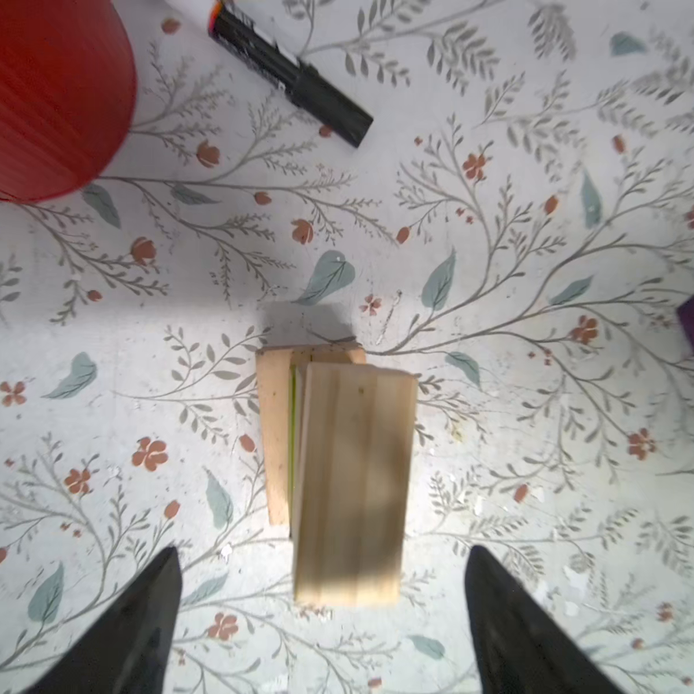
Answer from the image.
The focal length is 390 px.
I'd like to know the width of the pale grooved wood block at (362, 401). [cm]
About 3 centimeters.

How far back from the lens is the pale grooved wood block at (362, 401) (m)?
About 0.10 meters.

